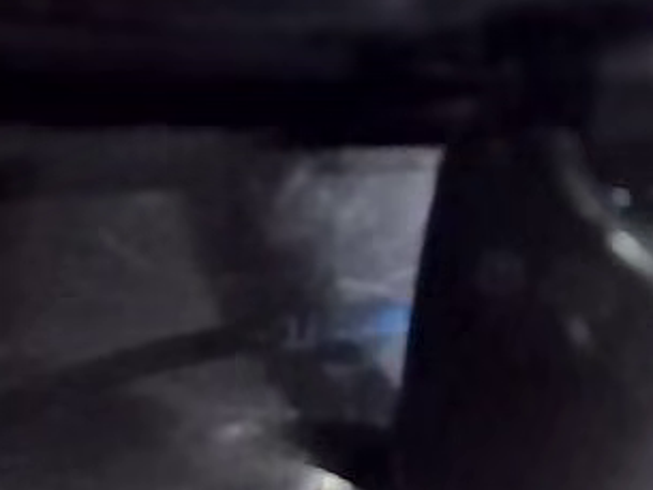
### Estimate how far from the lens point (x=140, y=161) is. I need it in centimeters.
6.2

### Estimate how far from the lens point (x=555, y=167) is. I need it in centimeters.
4.9

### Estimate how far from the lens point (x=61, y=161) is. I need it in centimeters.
6.0

